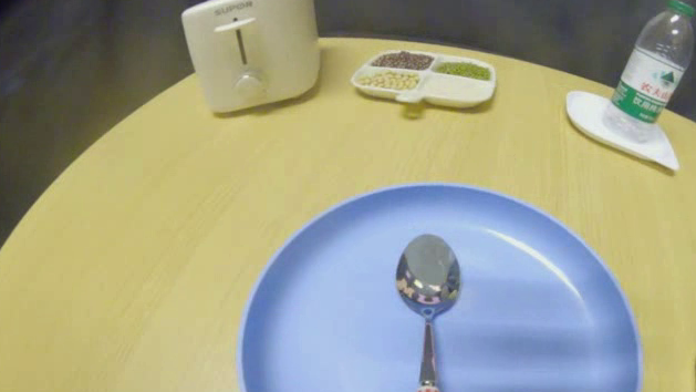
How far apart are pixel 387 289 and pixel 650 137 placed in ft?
1.216

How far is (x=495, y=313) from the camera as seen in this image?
0.176 metres

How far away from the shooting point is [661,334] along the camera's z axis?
0.506 ft

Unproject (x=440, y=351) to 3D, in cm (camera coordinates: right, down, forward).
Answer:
(4.6, 9.0, 16.4)

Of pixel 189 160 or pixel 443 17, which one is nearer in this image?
pixel 189 160

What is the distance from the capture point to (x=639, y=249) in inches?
8.29

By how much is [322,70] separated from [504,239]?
376 millimetres

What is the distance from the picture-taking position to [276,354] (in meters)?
0.165

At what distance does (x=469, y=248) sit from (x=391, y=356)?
0.090 m

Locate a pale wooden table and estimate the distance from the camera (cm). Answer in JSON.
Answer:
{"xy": [160, 240], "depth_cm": 26.5}

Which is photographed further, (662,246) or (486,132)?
(486,132)

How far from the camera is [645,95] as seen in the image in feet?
0.907

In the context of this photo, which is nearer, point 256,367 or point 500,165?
point 256,367

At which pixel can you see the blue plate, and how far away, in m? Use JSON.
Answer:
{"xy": [338, 318], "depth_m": 0.184}

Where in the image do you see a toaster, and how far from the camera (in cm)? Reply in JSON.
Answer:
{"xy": [251, 40], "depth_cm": 32.6}

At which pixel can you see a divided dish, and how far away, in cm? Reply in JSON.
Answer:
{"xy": [424, 78], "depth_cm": 39.2}

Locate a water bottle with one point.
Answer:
(653,74)

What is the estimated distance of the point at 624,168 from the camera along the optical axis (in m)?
0.283

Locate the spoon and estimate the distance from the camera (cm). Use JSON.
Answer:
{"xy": [428, 308], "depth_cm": 18.0}

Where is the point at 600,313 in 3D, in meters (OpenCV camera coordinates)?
(0.140, 0.069, 0.156)

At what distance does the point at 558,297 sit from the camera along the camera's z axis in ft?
0.577

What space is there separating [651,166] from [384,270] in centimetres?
31.9

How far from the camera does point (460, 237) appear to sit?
0.216 metres
